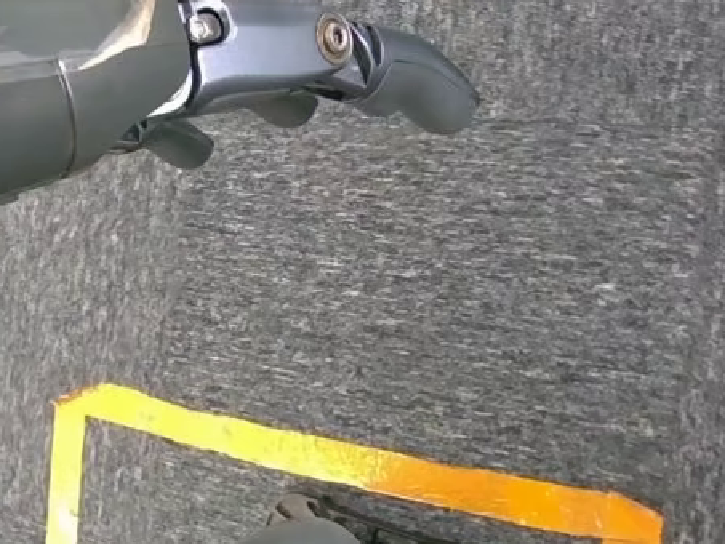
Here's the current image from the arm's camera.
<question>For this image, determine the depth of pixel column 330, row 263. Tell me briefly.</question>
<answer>About 0.522 m.</answer>
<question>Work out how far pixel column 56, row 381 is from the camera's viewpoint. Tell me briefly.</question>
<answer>Somewhere near 0.576 m.</answer>
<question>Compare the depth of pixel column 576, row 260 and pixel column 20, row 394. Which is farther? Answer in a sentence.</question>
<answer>Pixel column 20, row 394 is more distant.</answer>
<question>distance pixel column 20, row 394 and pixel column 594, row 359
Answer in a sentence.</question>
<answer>That's roughly 0.473 m.</answer>
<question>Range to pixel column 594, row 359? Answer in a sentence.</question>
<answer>It's 0.500 m away.</answer>
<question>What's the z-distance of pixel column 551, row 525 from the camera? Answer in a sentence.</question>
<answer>It's about 0.518 m away.</answer>
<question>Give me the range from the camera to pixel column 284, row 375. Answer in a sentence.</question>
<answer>It's 0.540 m away.</answer>
